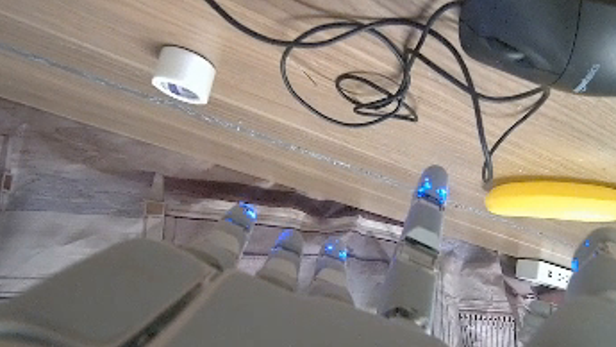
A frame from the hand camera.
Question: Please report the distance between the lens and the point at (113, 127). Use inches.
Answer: 26.0

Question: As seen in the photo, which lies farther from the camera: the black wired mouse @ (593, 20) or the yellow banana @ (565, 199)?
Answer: yellow banana

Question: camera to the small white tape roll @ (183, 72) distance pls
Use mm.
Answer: 324

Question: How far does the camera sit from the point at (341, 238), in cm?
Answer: 78.9

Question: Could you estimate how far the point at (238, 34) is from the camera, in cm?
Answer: 28.2

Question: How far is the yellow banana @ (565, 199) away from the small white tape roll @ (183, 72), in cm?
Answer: 35.1

